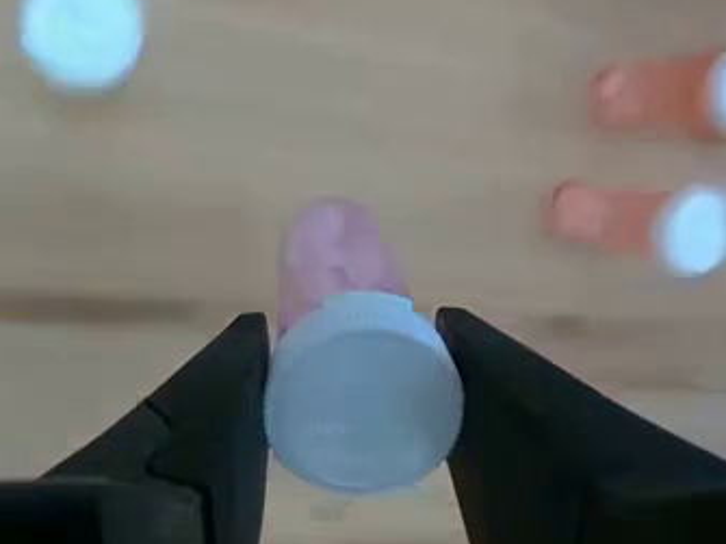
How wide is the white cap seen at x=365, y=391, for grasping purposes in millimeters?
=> 24 mm.
